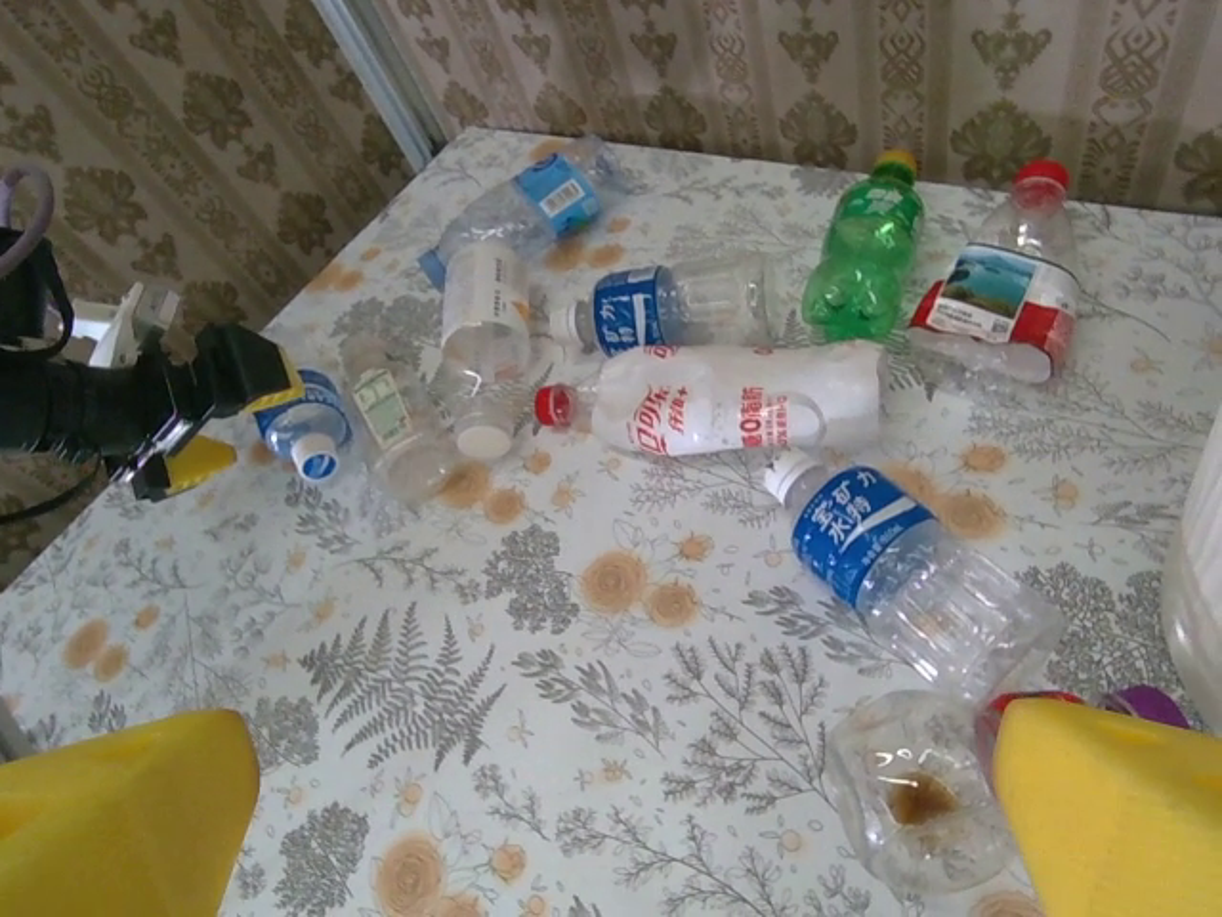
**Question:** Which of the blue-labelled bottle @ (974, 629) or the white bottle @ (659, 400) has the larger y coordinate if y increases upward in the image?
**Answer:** The white bottle

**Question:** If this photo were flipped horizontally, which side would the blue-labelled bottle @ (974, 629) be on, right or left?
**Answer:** Left

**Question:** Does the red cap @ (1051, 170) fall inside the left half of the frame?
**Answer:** No

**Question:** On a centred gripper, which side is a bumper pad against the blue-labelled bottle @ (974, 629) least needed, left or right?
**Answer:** Left

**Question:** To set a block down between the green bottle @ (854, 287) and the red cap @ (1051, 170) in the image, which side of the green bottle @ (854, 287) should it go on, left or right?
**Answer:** Right

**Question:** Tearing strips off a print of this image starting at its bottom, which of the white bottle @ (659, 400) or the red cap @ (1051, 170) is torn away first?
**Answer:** The white bottle

